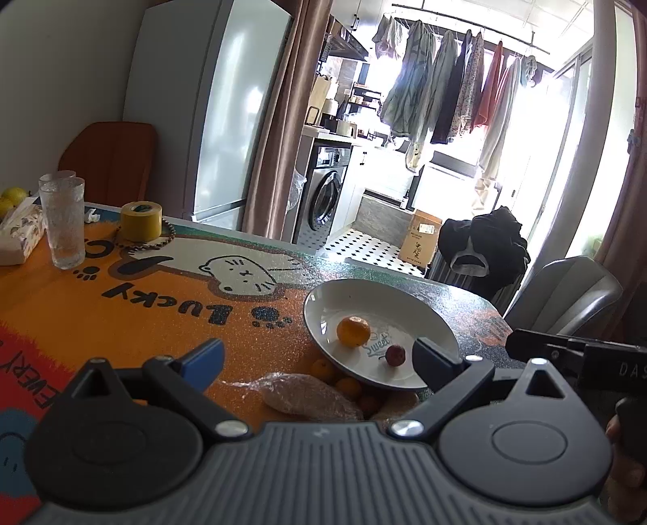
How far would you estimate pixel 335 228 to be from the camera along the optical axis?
99.18 inches

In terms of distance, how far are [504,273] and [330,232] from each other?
1.572 m

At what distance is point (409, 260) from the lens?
2.586 metres

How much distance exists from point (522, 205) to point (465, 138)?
2.064 ft

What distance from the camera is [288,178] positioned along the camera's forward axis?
1357 millimetres

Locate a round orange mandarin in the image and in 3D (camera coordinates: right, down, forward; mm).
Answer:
(353, 331), at (41, 72, 342)

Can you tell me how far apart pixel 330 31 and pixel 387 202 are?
1.761 meters

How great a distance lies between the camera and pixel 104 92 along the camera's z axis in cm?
83.0

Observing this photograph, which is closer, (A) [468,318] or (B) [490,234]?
(A) [468,318]

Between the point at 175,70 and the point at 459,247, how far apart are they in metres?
1.347

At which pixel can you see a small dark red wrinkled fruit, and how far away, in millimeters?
[395, 354], 333 millimeters

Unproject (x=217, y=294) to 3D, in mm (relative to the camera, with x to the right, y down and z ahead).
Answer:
(-137, 34, 393)

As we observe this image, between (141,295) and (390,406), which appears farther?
(141,295)

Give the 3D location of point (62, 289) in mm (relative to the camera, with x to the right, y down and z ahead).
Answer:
(-350, 28, 299)

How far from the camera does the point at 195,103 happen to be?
0.823 meters

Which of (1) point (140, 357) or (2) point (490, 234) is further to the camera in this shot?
(2) point (490, 234)

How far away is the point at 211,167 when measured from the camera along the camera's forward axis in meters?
0.973

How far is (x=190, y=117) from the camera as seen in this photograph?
849 millimetres

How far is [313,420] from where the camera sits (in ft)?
0.825
